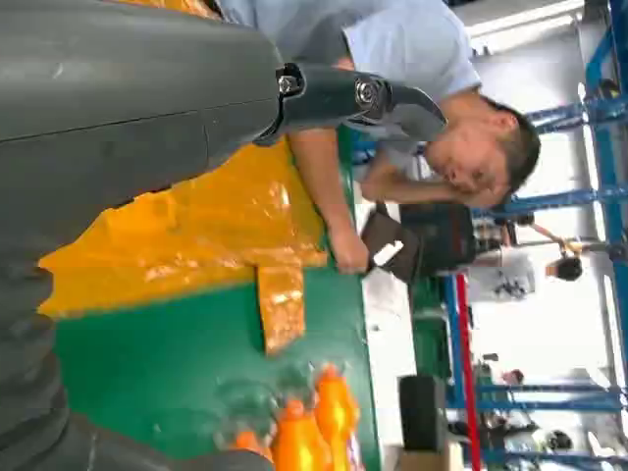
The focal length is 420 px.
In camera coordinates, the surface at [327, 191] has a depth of 71.9 centimeters.
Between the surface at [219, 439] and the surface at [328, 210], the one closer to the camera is the surface at [219, 439].
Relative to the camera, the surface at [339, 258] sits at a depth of 77.6 centimeters.
